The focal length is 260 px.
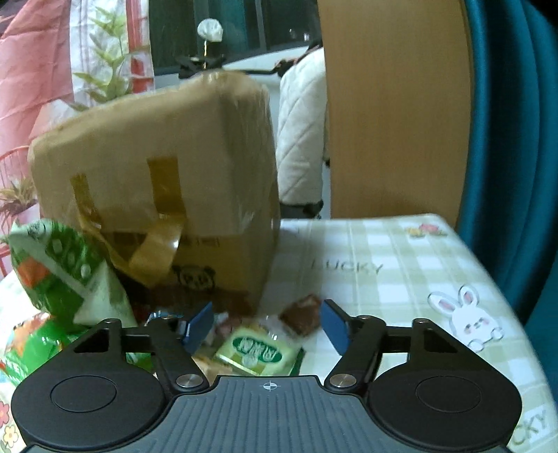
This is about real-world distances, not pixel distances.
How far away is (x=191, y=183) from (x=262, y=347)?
5.85 inches

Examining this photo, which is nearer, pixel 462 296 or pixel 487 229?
pixel 462 296

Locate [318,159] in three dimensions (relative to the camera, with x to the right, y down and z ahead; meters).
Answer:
(0.158, -0.252, 0.763)

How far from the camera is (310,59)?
63.6 cm

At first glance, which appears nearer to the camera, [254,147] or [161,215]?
[161,215]

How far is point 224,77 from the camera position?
0.164 m

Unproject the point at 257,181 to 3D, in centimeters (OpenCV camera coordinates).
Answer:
(-1.0, -6.3, 26.8)

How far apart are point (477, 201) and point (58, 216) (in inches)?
26.46

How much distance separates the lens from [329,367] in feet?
0.666

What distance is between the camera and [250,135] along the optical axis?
0.229m

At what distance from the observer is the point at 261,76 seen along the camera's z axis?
1235mm

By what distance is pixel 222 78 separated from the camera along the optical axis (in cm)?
16.3

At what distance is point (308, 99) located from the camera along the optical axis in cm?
65.3

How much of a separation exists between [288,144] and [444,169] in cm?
46.2

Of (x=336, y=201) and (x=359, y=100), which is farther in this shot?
(x=336, y=201)

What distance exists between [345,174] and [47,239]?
1.874ft

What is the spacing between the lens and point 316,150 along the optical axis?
2.428ft

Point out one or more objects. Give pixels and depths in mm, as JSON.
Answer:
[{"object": "small brown packet", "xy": [302, 315], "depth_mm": 260}, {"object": "table", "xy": [401, 251], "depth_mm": 340}, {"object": "small green packet", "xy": [256, 350], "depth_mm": 210}, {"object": "cardboard box", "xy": [157, 167], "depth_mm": 194}, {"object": "large green-and-white bag", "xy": [66, 275], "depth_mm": 167}]
